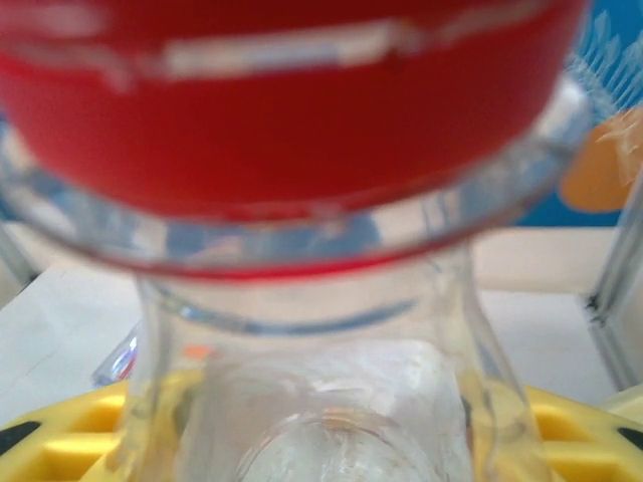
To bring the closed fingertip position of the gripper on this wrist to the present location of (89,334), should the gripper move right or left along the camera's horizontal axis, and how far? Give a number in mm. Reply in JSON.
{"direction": "left", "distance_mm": 425}

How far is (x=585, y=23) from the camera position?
1.490ft

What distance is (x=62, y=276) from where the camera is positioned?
877mm

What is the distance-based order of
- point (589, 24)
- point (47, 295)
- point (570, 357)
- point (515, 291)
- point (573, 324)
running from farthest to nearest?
point (47, 295) → point (515, 291) → point (573, 324) → point (570, 357) → point (589, 24)

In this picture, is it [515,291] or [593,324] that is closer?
[593,324]

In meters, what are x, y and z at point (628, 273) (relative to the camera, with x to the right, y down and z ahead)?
(0.487, 0.051, 0.615)

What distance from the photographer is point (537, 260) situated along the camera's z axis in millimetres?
666

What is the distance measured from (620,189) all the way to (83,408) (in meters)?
0.70

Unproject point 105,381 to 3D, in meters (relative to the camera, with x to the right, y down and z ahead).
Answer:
(-0.316, 0.207, 0.578)

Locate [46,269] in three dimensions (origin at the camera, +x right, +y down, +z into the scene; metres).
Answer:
(-0.634, 0.066, 0.909)

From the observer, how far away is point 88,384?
2.077 ft

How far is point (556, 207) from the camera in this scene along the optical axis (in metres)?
0.60

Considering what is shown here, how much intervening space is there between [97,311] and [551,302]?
837 mm

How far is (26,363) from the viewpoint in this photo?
68.5 centimetres

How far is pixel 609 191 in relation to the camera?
1.877ft

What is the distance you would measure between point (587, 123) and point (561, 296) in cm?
30.3

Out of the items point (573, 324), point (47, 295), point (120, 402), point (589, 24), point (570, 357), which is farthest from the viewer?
point (47, 295)

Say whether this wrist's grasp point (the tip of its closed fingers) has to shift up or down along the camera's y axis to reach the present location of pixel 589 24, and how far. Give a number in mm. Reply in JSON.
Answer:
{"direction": "up", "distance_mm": 285}

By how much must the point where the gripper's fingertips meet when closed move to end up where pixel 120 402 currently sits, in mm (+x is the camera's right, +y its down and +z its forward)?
(-37, -5, -25)

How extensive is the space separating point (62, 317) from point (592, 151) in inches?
37.44

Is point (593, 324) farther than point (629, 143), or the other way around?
point (593, 324)

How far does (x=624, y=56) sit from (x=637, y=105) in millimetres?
69

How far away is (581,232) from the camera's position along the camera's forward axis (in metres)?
0.62

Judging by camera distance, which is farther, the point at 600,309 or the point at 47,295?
the point at 47,295

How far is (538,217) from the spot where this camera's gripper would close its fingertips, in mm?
631

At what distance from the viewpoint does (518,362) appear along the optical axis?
0.58m
